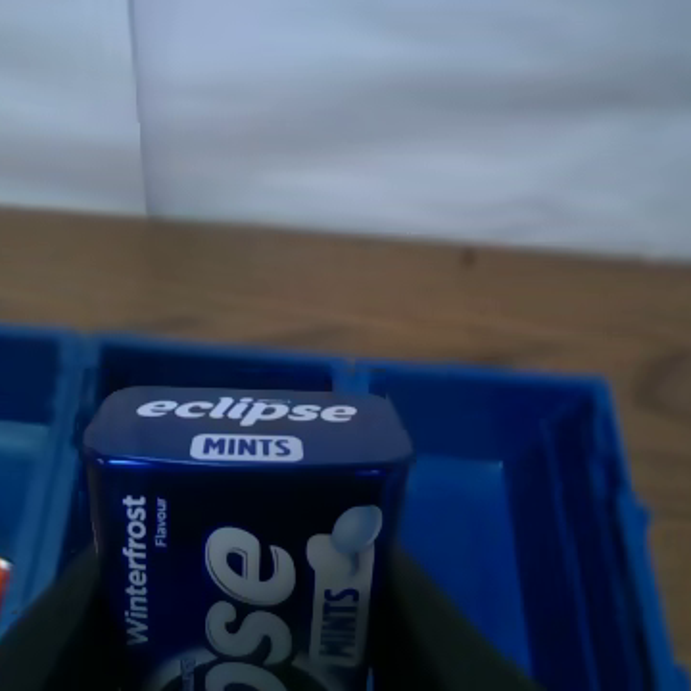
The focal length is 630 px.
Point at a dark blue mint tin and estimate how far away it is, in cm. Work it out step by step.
Pixel: (248, 478)
Edge pixels: (96, 539), (392, 539)
Span in the image = 392 - 96 = 296 px
True span ≈ 3.2 cm
Distance = focal length · true span / span in the image = 630 · 3.2 / 296 = 6.8 cm
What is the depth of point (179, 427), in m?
0.071
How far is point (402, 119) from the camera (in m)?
0.271
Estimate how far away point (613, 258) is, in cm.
37.3
